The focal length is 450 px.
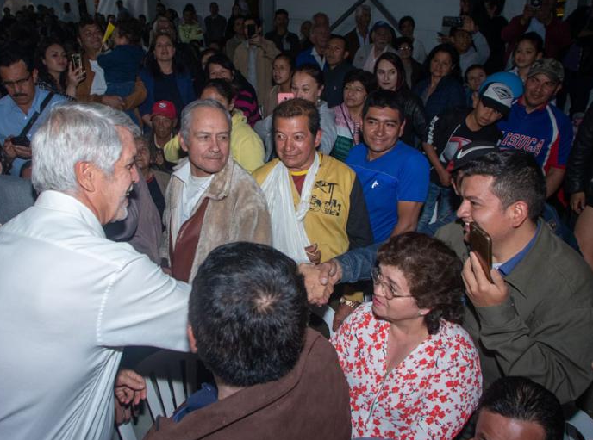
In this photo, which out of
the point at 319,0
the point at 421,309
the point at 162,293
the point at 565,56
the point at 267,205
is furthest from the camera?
the point at 319,0

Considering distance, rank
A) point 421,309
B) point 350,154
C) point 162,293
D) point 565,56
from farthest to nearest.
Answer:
point 565,56 > point 350,154 > point 421,309 > point 162,293

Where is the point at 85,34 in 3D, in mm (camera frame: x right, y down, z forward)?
(-2913, -2571, 6157)

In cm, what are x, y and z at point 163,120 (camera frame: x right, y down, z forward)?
(-126, -95, 422)

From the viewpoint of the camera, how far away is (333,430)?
1246mm

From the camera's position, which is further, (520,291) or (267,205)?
(267,205)

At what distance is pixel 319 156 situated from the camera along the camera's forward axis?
3026mm

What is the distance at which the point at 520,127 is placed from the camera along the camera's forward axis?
13.4 ft

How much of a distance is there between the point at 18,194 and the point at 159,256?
920mm

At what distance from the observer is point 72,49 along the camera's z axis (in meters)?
8.01

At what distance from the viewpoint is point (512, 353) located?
1845 millimetres

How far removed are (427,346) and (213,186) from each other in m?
1.46

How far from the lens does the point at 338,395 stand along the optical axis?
130 cm

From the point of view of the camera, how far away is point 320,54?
24.4ft

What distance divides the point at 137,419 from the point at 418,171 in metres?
2.30

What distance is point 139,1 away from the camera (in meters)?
14.2

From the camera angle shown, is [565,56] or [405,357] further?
[565,56]

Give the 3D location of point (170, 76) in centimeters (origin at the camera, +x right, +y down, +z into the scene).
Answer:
(-154, -175, 544)

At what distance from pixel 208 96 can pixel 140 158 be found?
0.96m

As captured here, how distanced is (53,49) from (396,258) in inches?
192

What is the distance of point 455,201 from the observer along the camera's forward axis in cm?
376

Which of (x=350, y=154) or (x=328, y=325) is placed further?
(x=350, y=154)

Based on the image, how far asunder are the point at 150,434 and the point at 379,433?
1160 millimetres
